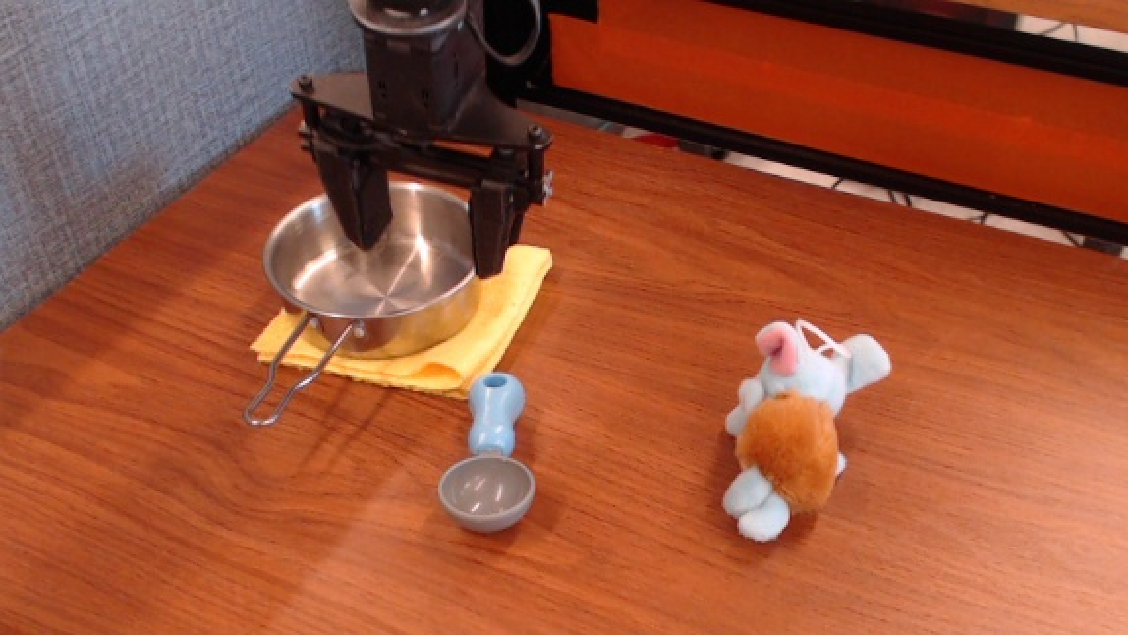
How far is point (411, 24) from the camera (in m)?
0.40
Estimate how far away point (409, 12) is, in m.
0.40
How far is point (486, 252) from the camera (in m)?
0.47
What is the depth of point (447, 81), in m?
0.43
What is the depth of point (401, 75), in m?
0.42
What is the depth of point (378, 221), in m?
0.50
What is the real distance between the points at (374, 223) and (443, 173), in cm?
5.1
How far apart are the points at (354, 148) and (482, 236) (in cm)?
5.9
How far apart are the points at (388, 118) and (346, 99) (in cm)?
2.2
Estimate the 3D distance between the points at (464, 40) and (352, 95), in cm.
5.0
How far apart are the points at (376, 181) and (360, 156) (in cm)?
2.2
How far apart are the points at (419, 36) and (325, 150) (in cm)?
7.5
